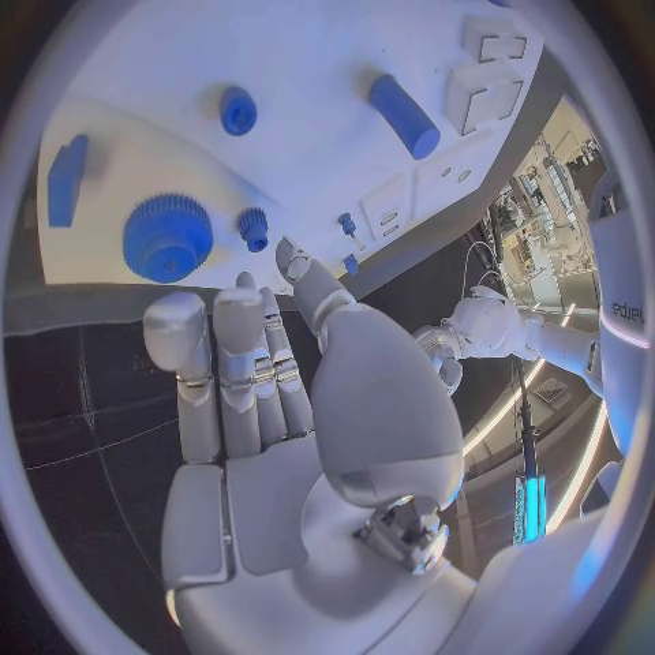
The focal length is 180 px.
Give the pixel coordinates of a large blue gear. (167, 236)
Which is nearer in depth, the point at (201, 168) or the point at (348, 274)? The point at (201, 168).
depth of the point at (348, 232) 18.5 cm.
